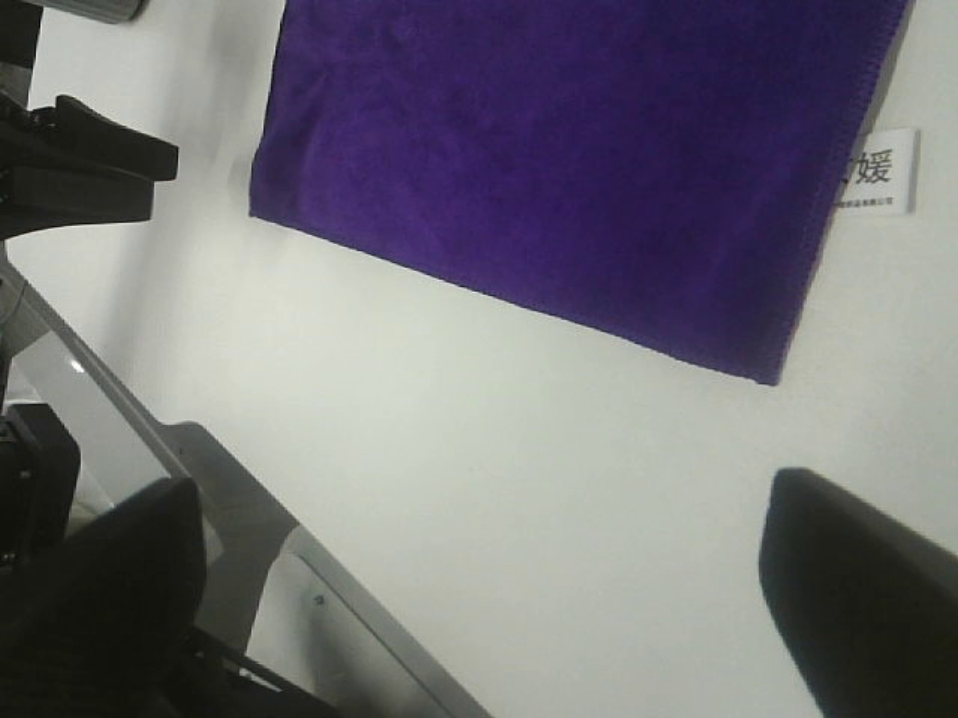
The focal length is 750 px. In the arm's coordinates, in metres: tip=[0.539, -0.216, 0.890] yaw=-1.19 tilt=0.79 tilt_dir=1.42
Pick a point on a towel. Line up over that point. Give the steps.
Towel: pixel (584, 150)
Spot straight below the gripper: (767, 442)
Offset right in the image ≈ -0.065 m
Offset up in the image ≈ 0.098 m
Image right, in the arm's axes = (cos(yaw), sin(yaw)) = (cos(-1.19), sin(-1.19)) = (0.372, -0.928)
Image up, in the arm's axes = (-sin(yaw), cos(yaw)) = (0.928, 0.372)
Move = offset right × image right + offset up × image up = -0.065 × (0.372, -0.928) + 0.098 × (0.928, 0.372) = (0.067, 0.097) m
Goal = tip + move = (0.539, -0.216) + (0.067, 0.097) = (0.606, -0.119) m
Distance to move = √(0.067² + 0.097²) = 0.118 m
Lined up to begin with (within 0.02 m)? 0.118 ≥ 0.02, so no
